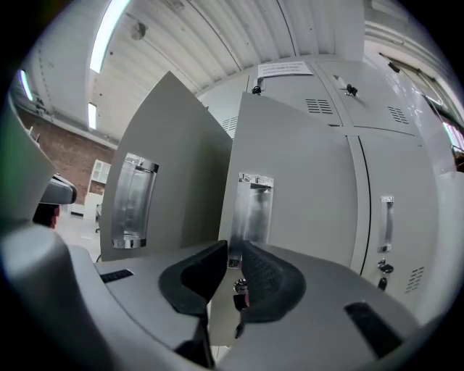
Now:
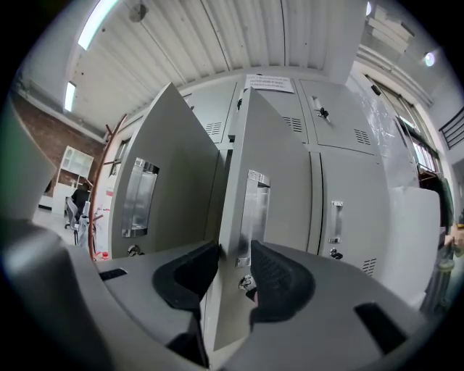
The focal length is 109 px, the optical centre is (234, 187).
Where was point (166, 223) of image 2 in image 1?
[171, 231]
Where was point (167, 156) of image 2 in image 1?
[169, 151]
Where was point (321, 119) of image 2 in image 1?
[350, 98]
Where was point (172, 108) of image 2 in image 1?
[171, 98]
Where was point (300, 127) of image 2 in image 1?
[329, 109]
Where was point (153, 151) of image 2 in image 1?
[148, 145]
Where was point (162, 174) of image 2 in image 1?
[163, 171]
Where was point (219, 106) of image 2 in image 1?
[233, 101]
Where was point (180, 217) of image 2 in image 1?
[191, 223]
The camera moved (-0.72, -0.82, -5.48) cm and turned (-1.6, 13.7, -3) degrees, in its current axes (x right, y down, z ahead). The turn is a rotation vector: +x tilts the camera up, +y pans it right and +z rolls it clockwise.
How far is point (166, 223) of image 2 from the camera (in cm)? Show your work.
Same point in image 1: (171, 231)
Lens distortion: too large to triangulate
Estimated depth ~ 17.7 cm
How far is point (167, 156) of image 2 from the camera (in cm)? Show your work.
Same point in image 1: (169, 151)
Lens distortion: too large to triangulate
Estimated depth ~ 16.8 cm
